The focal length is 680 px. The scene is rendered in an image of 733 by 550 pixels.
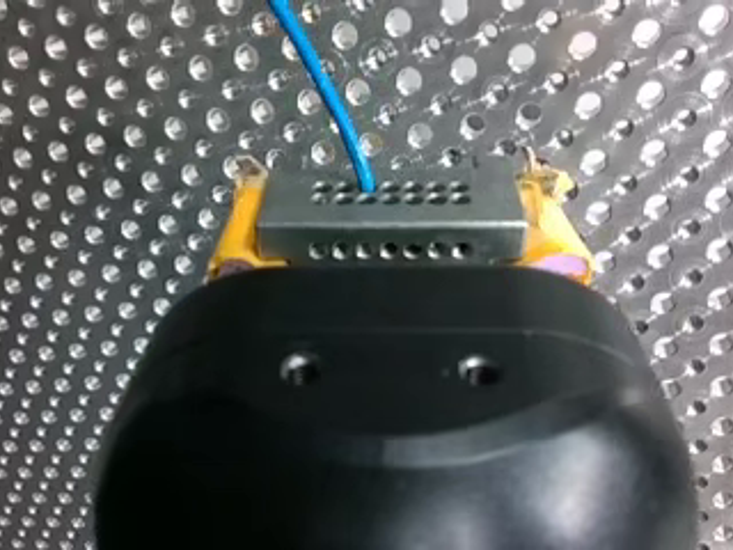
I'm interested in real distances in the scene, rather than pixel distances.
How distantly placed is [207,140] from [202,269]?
2.38 inches

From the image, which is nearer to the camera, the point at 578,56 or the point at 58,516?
the point at 578,56

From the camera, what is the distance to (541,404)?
2.87 inches

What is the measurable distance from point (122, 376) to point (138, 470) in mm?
301

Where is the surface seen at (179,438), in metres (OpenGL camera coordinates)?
(-0.020, -0.018, -0.073)

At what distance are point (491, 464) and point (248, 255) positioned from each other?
0.067 meters

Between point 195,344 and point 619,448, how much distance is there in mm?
49

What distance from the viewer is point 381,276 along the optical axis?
94 mm

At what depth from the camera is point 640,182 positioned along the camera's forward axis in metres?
0.247

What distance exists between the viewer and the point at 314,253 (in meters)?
0.123

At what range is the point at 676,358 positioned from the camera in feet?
0.903

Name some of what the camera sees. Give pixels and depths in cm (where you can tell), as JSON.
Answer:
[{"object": "connector", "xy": [385, 234], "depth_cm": 11.9}, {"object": "counter", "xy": [53, 173], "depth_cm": 31.1}, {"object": "blue cable", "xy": [324, 79]}]

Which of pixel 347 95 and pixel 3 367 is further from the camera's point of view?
pixel 3 367

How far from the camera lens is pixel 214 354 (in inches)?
3.16

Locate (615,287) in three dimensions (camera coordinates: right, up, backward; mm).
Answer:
(97, -5, -269)

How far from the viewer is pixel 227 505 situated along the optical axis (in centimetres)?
7.0

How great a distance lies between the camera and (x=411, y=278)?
0.305ft

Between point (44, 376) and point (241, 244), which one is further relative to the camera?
point (44, 376)
